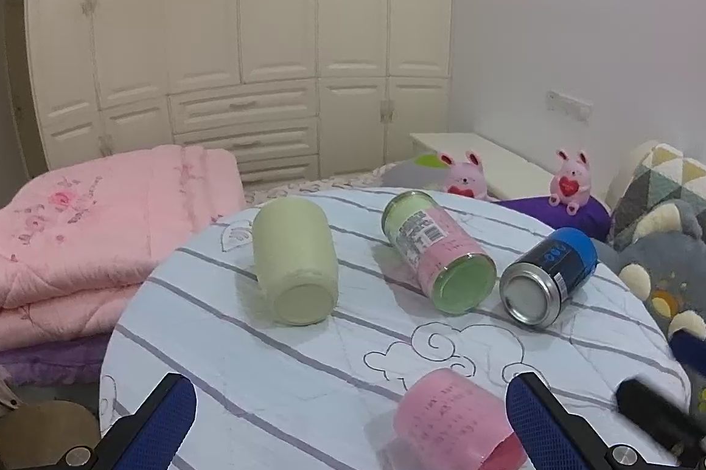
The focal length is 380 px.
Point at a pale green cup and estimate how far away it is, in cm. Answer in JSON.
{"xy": [296, 264], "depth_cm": 29.6}
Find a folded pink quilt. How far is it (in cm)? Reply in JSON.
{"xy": [77, 258], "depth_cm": 67.4}
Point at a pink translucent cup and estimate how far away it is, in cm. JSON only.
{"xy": [456, 444], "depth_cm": 17.4}
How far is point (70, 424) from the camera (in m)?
0.480
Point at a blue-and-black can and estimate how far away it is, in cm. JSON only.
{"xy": [549, 273], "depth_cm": 28.3}
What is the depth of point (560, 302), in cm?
28.1
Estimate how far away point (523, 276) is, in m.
0.297
